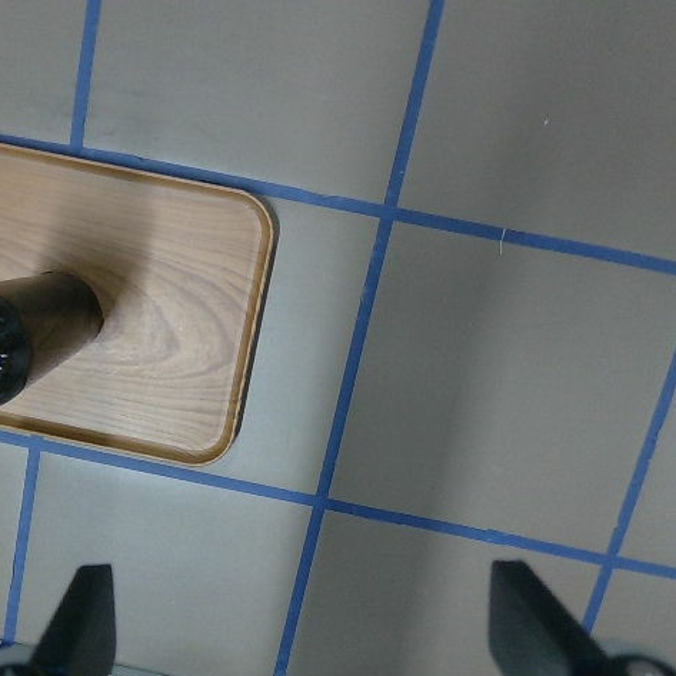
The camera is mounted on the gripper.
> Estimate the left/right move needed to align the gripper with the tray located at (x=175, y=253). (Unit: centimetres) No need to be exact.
7 cm left
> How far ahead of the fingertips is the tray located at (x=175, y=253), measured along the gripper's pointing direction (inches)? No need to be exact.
Approximately 14 in
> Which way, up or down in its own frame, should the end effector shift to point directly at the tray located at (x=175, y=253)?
Up
